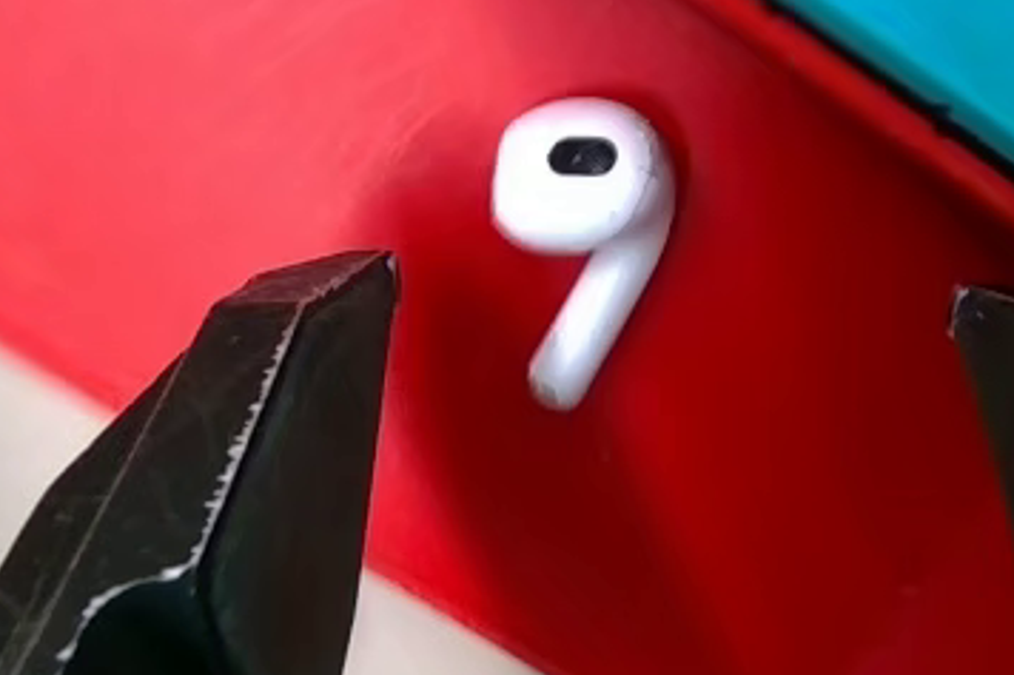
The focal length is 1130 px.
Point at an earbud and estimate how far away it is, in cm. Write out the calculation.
Location: (585, 183)
Edge pixels: (583, 101), (583, 391)
Size in pixels = 391 - 101 = 290 px
Physical size: about 2.8 cm
Distance = focal length * physical size / size in pixels = 1130 * 2.8 / 290 = 10.9 cm
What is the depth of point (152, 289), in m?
0.116
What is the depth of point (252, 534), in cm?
6.3
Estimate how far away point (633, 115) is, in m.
0.106
